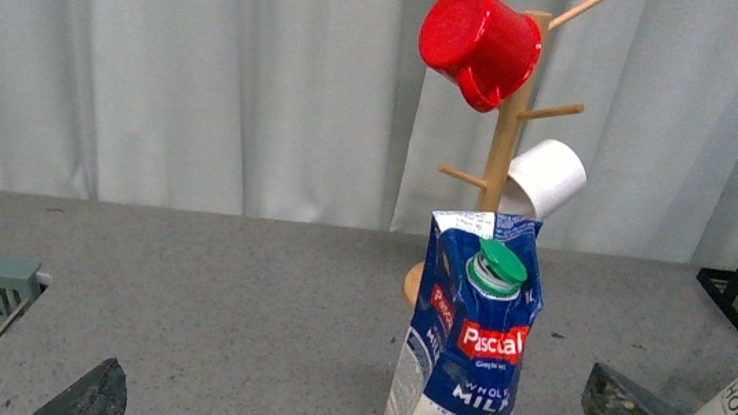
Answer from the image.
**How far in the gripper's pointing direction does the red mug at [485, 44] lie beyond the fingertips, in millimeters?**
Around 355 millimeters to go.

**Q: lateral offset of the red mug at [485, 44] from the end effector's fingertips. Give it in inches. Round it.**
I'd say 5 inches to the right.

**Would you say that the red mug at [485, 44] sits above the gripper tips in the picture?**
Yes.

